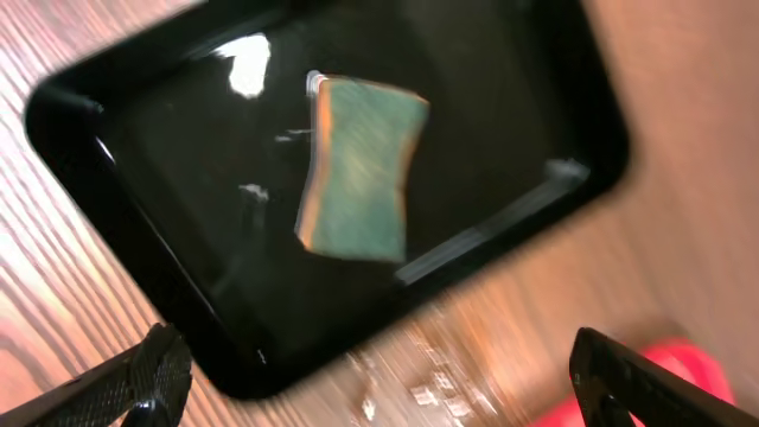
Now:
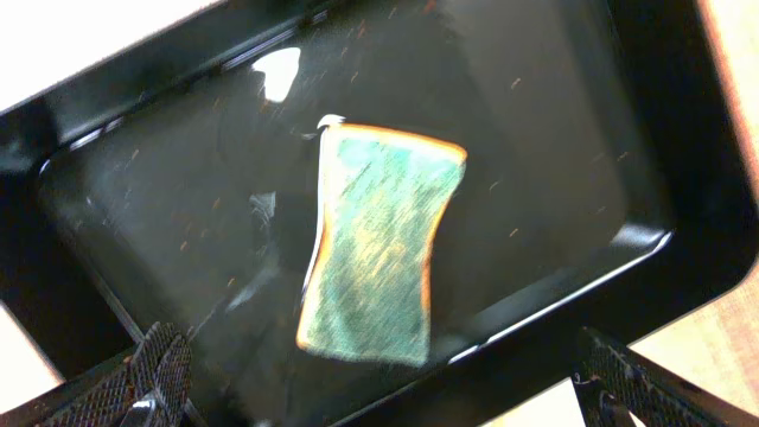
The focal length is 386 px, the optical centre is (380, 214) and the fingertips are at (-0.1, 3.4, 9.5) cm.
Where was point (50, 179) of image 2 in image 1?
[102, 126]
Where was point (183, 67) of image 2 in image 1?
[206, 34]
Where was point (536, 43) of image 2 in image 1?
[474, 18]
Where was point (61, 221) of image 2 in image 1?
[110, 159]
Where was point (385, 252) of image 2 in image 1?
[370, 174]
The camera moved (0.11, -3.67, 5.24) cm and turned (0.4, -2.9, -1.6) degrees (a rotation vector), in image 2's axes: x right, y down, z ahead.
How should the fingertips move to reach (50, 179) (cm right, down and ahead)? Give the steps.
In image 1: (102, 126)
Lens distortion: small
Corrected for the turn = (102, 126) rotated by (-0.4, 2.9, 1.6) degrees = (133, 125)
Shift in x = 133 − 50 = 83 px
Pixels from centre = 133 − 380 = -247 px
Depth = (focal length × move right − pixels from centre × move ahead) / shift = (386 × 0.11 − (-247) × 5.24) / 83 = (42.46 − (-1294.28)) / 83 = 1336.74 / 83 = 16.1 cm
Right of the camera ≈ -14.0 cm
Down from the camera ≈ -1.5 cm
From the fingertips = (right, down, depth) − fingertips = (-14.0, -1.5, 16.1) − (-0.1, 3.4, 9.5) = (-13.9, -4.9, 6.6) cm
Is that point where the fingertips would close? no
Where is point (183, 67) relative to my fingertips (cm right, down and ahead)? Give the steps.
In image 1: (206, 34)
Lens distortion: small
Corrected for the turn = (206, 34) rotated by (-0.4, 2.9, 1.6) degrees = (234, 37)
Shift in x = 234 − 183 = 51 px
Pixels from centre = 234 − 380 = -146 px
Depth = (focal length × move right − pixels from centre × move ahead) / shift = (386 × 0.11 − (-146) × 5.24) / 51 = (42.46 − (-765.04)) / 51 = 807.5 / 51 = 15.8 cm
Right of the camera ≈ -8.2 cm
Down from the camera ≈ -6.1 cm
From the fingertips = (right, down, depth) − fingertips = (-8.2, -6.1, 15.8) − (-0.1, 3.4, 9.5) = (-8.1, -9.5, 6.3) cm
Is that point where the fingertips would close? no
